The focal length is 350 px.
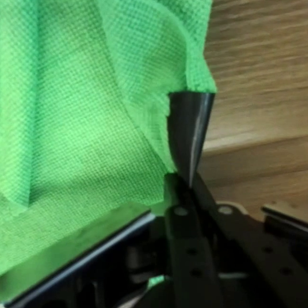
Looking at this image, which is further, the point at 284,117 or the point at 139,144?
the point at 284,117

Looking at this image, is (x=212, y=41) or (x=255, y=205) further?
(x=255, y=205)

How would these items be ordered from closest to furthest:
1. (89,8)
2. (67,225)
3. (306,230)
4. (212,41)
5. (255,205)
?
(306,230), (89,8), (212,41), (67,225), (255,205)

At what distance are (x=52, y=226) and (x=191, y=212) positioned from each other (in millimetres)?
89

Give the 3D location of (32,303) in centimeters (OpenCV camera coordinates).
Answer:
(-2.9, 3.6, 8.2)

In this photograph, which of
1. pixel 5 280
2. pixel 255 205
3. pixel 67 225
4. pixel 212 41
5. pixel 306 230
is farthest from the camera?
pixel 255 205

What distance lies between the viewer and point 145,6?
128 mm

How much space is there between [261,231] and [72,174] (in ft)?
0.328

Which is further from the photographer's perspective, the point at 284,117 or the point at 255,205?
the point at 255,205

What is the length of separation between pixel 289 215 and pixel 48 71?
0.367 feet

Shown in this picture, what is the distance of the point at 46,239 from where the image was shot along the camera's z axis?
18.4 cm

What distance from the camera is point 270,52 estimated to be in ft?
0.559

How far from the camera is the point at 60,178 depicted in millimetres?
176

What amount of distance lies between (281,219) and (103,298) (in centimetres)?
6.6

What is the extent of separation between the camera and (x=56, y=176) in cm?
17.6

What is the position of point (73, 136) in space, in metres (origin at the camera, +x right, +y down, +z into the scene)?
(-0.039, -0.008, 0.167)

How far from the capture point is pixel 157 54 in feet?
0.454

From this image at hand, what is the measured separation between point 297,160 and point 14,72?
0.532ft

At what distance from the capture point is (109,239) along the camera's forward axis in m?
0.108

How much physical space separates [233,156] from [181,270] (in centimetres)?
12.4

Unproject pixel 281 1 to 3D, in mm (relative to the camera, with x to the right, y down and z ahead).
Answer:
(55, -66, 157)

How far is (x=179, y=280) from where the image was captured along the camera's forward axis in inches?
3.33

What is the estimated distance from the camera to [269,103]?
18.6 centimetres
